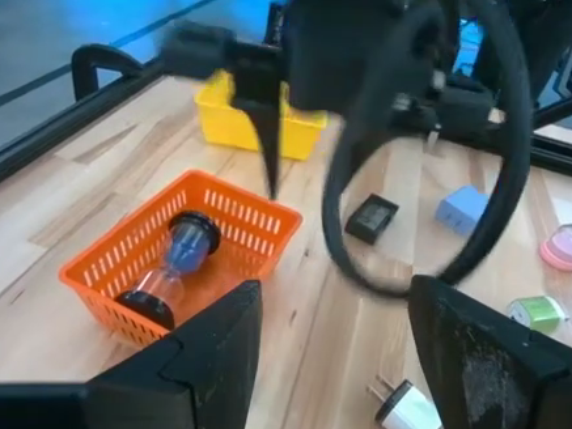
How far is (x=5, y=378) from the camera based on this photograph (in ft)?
0.900

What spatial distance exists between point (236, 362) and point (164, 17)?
365.4 cm

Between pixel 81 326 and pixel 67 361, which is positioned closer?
pixel 67 361

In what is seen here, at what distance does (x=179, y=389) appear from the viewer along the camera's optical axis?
55 millimetres

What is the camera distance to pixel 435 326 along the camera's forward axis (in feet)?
0.290

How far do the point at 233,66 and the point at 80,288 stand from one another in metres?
0.170

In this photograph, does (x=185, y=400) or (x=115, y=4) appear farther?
(x=115, y=4)

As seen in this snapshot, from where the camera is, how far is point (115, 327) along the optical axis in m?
0.301

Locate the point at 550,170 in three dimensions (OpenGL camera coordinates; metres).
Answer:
(0.392, 0.065, -0.611)

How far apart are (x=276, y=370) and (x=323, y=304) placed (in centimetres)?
7.6

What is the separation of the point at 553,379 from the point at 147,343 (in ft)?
0.905

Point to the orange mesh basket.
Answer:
(254, 220)

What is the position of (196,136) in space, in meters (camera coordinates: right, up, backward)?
(-0.110, 0.096, -0.532)

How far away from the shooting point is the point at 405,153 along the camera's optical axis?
1.910 feet

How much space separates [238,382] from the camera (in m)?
0.080

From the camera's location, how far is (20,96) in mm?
2131

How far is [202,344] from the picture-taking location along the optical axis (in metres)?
0.069

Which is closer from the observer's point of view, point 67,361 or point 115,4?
point 67,361
